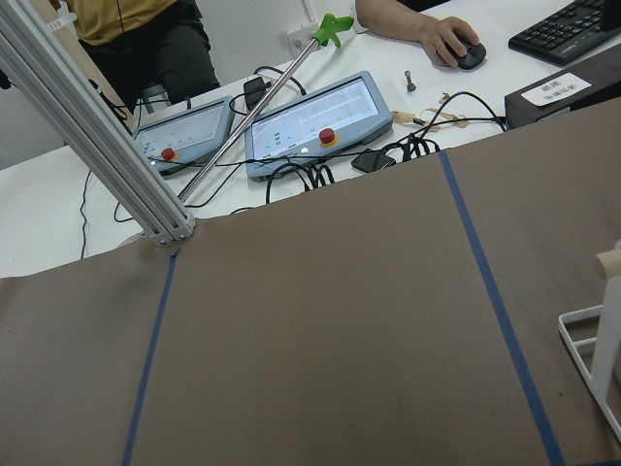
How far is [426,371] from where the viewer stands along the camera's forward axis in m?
0.410

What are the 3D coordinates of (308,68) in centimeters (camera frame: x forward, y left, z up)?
(114.4, 0.9, 41.6)

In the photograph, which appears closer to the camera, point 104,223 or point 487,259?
point 487,259

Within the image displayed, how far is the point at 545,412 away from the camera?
35.4 centimetres

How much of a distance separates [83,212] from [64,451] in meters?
0.691

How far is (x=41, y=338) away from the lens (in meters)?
0.636

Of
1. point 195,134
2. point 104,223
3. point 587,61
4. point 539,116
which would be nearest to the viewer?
point 539,116

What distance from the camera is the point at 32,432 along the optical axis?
52.6 cm

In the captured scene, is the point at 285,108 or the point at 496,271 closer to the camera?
the point at 496,271

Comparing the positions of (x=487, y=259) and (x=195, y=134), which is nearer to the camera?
(x=487, y=259)

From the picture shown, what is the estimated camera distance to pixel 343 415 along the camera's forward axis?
1.347ft

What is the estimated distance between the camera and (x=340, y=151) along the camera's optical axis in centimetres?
83.6

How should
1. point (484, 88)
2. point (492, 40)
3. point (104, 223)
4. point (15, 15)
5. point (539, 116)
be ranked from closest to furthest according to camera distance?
point (15, 15) < point (539, 116) < point (484, 88) < point (492, 40) < point (104, 223)

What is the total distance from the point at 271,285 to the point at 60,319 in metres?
0.335

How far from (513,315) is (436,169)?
0.752 ft

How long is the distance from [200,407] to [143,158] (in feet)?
1.037

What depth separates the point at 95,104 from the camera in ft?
1.706

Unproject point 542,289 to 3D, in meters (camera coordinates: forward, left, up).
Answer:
(0.423, -0.218, -0.055)

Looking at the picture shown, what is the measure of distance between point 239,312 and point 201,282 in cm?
8.8

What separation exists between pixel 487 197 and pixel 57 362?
58.4 centimetres

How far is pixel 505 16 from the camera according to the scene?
972mm

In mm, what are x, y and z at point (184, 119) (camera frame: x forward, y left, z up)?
(1136, 321, 283)

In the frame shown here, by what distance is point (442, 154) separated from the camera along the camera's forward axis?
59.5cm
